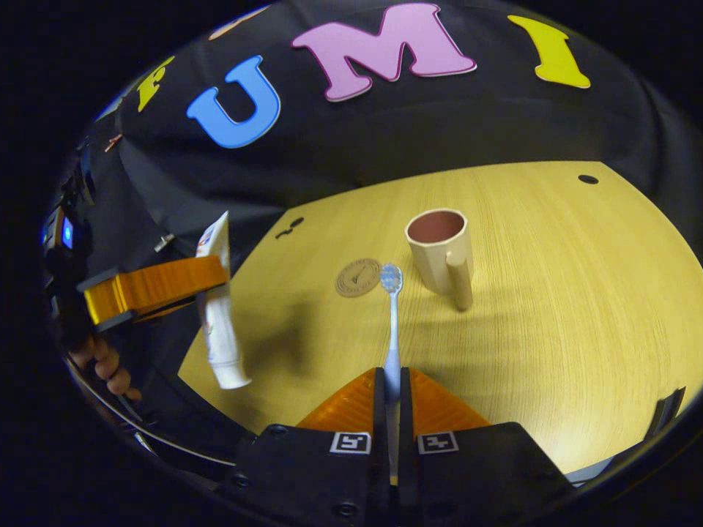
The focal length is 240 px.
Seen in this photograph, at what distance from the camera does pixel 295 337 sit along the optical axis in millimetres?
364

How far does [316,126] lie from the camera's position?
1.668ft

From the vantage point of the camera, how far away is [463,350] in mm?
222

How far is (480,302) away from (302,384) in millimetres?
274

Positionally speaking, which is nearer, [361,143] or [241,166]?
[361,143]

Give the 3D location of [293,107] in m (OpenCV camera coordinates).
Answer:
(-0.170, -0.446, 0.462)

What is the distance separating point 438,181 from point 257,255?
0.587 metres

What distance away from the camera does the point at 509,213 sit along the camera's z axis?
34.1 centimetres

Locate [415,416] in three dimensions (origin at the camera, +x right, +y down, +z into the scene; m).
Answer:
(0.025, 0.076, 0.079)

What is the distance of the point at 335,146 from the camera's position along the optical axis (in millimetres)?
558

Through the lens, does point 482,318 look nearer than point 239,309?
Yes

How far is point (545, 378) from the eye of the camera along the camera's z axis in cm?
14.5

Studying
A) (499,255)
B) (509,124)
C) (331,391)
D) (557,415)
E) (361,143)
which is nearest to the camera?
(557,415)

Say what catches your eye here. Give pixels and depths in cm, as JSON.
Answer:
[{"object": "pale yellow wood-grain desktop", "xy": [579, 293], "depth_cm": 18.0}]

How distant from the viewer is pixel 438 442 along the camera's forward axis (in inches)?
2.14

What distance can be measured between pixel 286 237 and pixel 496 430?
2.302ft

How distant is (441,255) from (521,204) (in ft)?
0.855

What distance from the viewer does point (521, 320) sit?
208 mm
